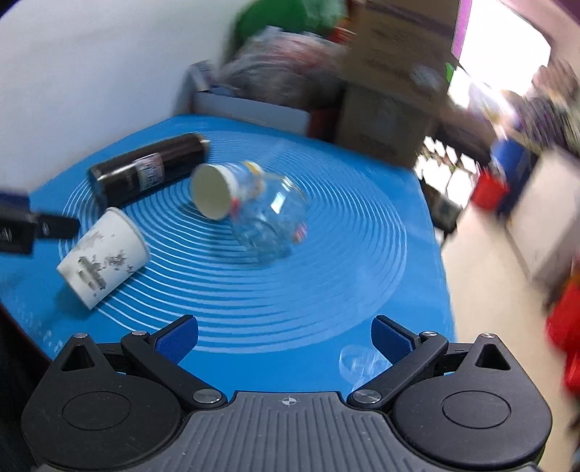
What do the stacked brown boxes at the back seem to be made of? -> Brown cardboard
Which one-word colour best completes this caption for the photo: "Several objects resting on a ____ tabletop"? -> Blue
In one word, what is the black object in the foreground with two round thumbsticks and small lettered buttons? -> Controller
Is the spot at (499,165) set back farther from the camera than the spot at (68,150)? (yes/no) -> yes
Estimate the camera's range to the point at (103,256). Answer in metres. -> 0.193
